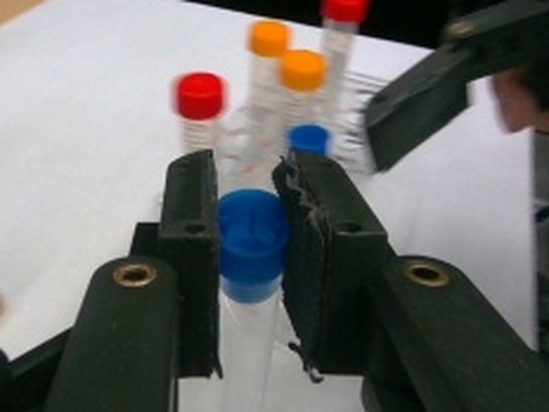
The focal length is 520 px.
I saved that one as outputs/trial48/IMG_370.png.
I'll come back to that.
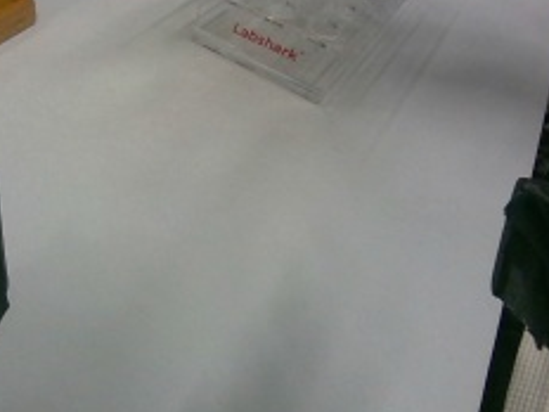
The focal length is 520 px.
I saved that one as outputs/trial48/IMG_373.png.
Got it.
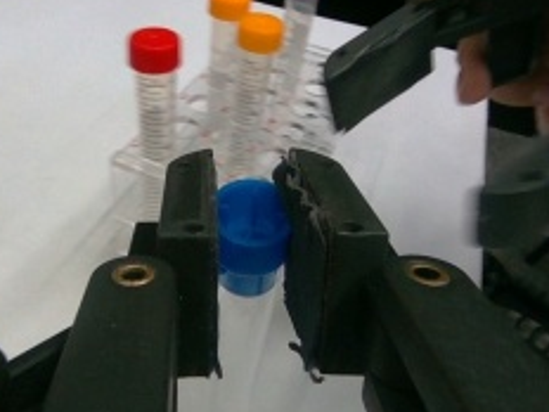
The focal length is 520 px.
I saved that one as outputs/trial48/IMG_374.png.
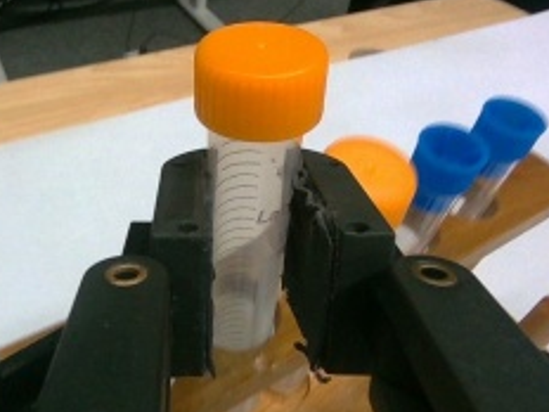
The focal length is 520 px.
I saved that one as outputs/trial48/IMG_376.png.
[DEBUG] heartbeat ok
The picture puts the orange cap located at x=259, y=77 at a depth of 7 cm.
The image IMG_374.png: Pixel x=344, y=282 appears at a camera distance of 7 cm.
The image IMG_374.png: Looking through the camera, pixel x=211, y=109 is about 26 cm away.
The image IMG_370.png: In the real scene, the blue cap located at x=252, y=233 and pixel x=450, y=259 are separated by 25 cm, point to point.
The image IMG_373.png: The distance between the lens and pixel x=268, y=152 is 23 cm.
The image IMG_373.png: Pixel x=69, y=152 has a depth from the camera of 21 cm.
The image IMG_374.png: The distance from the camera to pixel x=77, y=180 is 31 cm.
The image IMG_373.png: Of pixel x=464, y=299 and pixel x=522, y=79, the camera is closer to pixel x=464, y=299.
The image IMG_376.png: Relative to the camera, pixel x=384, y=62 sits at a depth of 42 cm.
